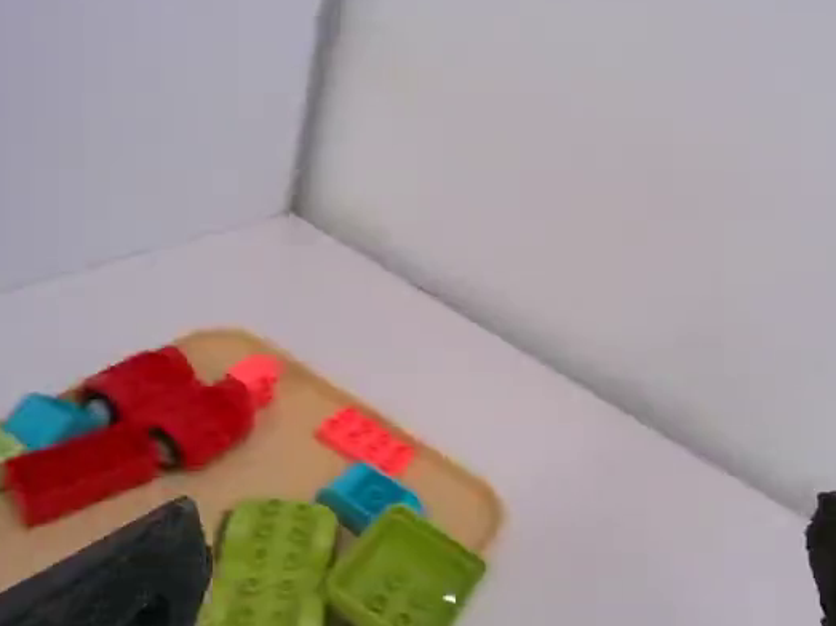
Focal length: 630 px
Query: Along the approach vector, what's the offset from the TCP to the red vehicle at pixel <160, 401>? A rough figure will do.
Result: around 24 centimetres
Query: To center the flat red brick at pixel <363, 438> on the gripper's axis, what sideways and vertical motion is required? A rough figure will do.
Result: left by 10 centimetres / down by 20 centimetres
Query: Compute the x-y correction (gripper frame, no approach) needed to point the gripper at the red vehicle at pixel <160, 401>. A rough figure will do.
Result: left by 21 centimetres / down by 15 centimetres
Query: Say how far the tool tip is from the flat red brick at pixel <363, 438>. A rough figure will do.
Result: around 36 centimetres
